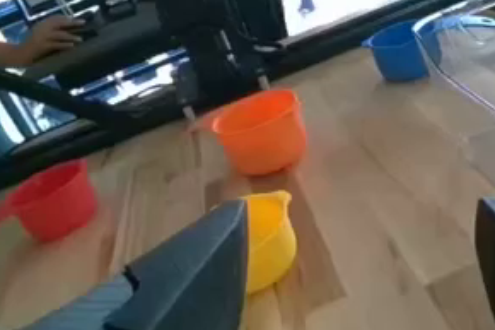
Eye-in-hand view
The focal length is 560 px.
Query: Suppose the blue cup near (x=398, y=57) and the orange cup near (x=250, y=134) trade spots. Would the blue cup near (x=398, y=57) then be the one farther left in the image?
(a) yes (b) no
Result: (a)
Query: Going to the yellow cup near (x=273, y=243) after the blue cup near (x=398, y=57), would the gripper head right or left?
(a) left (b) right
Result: (a)
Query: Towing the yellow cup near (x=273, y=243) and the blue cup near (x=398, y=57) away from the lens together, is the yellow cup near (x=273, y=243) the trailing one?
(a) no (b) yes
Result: (b)
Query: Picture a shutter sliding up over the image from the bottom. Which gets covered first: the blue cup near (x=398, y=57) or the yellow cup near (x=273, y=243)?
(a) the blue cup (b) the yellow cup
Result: (b)
